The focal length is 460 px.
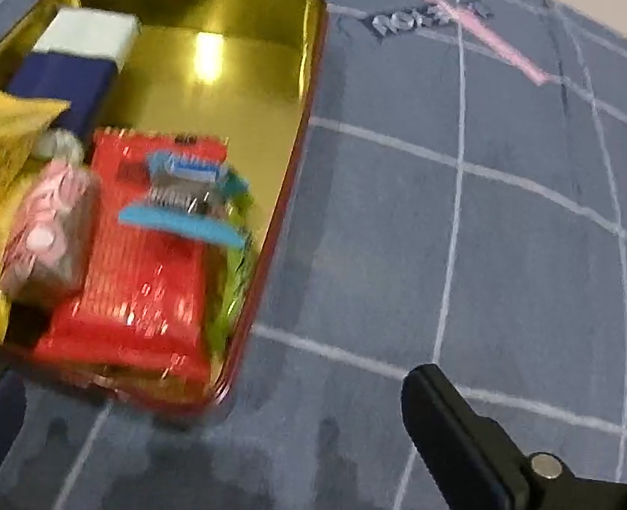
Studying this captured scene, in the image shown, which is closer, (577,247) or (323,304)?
(323,304)

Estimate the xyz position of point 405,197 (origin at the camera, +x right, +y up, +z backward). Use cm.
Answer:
(4.9, 2.9, -24.1)

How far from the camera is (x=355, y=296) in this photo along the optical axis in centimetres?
21.0

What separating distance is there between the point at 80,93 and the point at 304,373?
0.172 metres

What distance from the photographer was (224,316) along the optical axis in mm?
174

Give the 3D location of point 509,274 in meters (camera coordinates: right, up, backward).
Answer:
(0.104, -0.011, -0.227)

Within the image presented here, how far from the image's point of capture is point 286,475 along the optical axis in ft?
0.552

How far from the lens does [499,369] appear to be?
0.202 m

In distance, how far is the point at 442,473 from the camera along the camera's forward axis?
0.295 feet

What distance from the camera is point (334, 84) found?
275 millimetres

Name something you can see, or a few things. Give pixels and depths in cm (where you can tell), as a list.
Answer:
- red foil packet (141,282): 15.7 cm
- small blue-ended candy wrapper (190,196): 15.2 cm
- pink patterned sachet (55,237): 13.4 cm
- gold-lined rectangular metal tin (295,79)
- blue checked tablecloth (516,252): 23.4 cm

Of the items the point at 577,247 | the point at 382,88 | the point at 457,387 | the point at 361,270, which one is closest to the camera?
the point at 457,387

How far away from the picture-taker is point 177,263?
0.543 ft

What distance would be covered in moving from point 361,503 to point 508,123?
24.3 centimetres

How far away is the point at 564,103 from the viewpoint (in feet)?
1.007

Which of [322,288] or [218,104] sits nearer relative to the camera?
[322,288]

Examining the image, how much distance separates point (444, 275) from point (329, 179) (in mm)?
77

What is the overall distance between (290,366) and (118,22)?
21.5 centimetres
